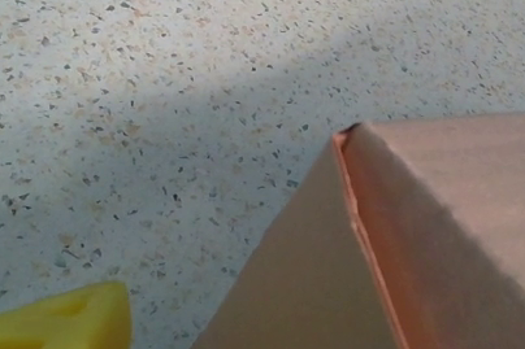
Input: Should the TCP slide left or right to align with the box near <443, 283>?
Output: Right
